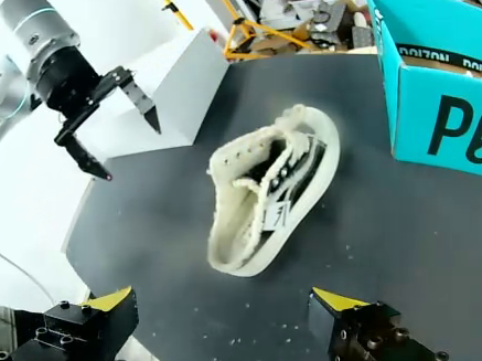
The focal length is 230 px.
Tell me if the shoe at 272,172 is wider than 28cm.
a) Yes
b) No

b

